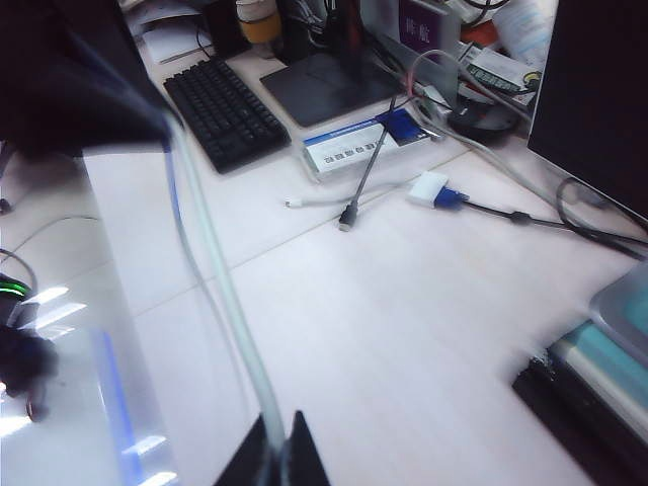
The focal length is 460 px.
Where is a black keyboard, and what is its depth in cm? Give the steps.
Position in the image: (237, 131)
Edge pixels: (195, 132), (254, 95)
Size in pixels = √((254 − 195)² + (132 − 95)²) = 70 px
True size ≈ 13.1 cm
Distance = focal length × true size ÷ size in pixels = 460 × 13.1 ÷ 70 = 86.1 cm
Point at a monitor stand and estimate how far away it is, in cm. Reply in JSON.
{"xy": [316, 90], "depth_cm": 89.8}
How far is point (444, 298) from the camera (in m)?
0.547
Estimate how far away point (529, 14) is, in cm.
73.4
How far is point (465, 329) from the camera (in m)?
0.516
